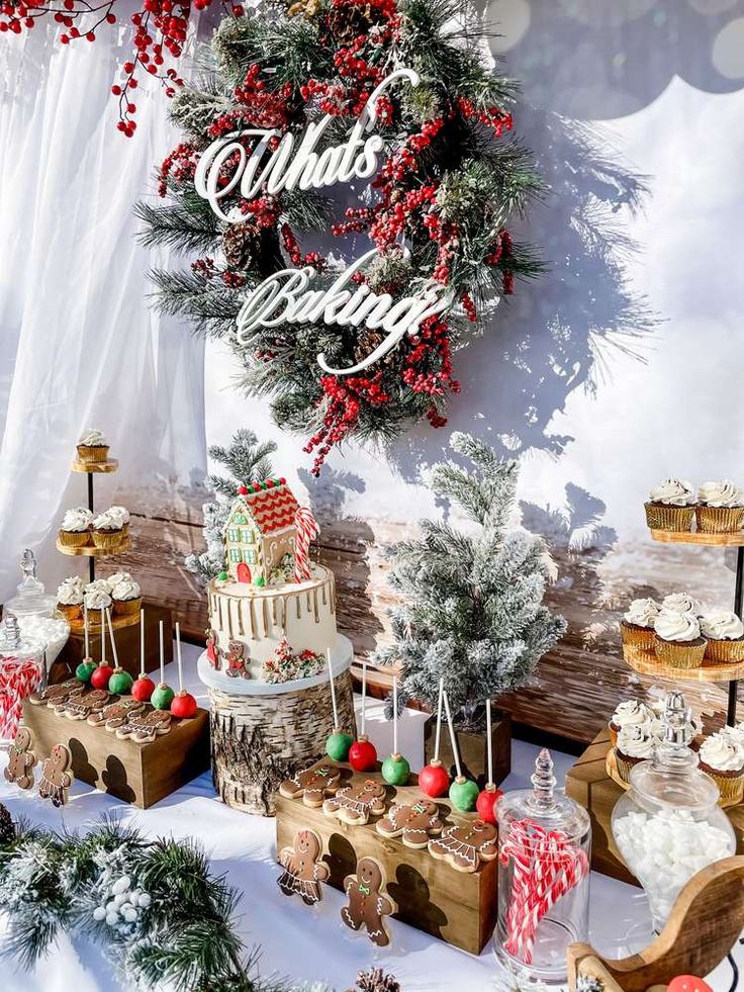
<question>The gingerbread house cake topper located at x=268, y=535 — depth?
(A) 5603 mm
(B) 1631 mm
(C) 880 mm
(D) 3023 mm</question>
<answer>B</answer>
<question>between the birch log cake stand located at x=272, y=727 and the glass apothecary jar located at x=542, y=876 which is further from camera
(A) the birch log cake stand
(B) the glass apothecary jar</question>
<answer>A</answer>
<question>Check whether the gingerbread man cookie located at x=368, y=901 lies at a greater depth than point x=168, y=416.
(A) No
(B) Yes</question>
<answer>A</answer>
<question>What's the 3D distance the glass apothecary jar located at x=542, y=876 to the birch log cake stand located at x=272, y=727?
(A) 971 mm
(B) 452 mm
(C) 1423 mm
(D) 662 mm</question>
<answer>B</answer>
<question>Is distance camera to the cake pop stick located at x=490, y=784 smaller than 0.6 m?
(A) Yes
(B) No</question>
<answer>B</answer>
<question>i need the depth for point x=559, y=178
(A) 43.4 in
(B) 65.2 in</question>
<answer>B</answer>
